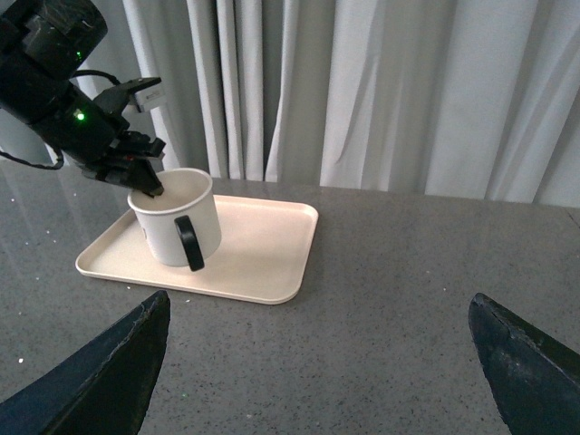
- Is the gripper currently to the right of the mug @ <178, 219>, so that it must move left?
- Yes
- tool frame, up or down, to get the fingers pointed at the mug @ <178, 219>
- Down
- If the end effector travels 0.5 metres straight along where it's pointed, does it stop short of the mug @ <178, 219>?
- No
